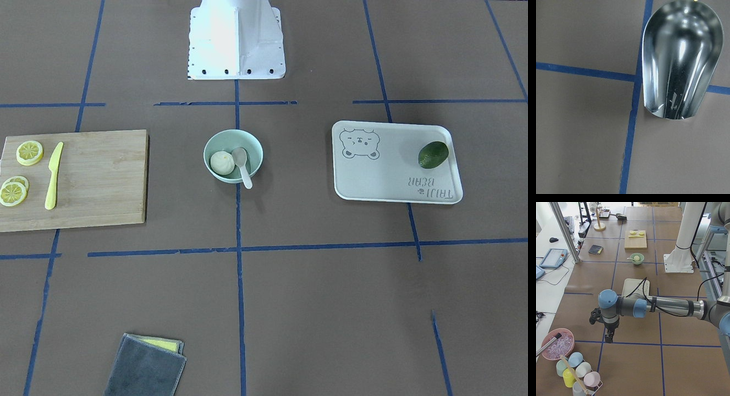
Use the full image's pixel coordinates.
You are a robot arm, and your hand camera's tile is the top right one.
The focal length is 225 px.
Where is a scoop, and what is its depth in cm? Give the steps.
Position in the image: (681, 68)
Endpoints: (641, 59), (718, 59)
Size in pixels = 718 − 641 = 77 px
Actual size ≈ 9.4 cm
Distance = focal length × actual size / size in pixels = 225 × 9.4 / 77 = 27.5 cm
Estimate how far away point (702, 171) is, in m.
0.318
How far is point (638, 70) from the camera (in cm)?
31.6
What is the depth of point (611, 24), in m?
0.315
